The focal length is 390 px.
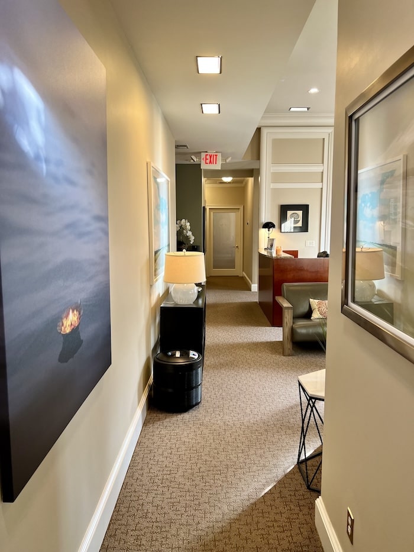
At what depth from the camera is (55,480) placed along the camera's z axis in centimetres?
129

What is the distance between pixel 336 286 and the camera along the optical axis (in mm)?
1617

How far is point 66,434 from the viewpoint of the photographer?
4.52ft

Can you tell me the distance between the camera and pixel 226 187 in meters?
11.1

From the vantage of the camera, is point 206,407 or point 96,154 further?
point 206,407

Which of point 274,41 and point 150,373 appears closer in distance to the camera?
point 274,41

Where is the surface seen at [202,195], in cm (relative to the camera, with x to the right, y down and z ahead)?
(-9, -170, 824)

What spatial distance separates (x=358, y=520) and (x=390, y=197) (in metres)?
1.12

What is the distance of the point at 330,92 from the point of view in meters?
5.55

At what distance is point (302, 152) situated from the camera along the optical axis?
280 inches

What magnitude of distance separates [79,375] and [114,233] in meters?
0.84

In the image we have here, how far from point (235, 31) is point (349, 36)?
0.98m

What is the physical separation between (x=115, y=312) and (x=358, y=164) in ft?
4.44

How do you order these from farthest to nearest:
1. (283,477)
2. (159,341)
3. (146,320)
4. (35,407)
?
(159,341), (146,320), (283,477), (35,407)

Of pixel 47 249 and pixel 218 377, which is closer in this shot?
pixel 47 249

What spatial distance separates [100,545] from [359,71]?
7.23ft

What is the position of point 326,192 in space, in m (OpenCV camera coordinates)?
(2.20, -1.53, 7.16)

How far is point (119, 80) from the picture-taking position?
2.13 metres

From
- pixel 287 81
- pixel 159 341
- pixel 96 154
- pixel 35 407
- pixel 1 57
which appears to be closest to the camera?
pixel 1 57

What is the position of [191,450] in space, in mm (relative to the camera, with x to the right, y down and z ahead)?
(-99, 1147, 2557)

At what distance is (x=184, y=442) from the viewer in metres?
2.65

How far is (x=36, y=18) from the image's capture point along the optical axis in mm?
1048

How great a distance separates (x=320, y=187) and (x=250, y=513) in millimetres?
6191
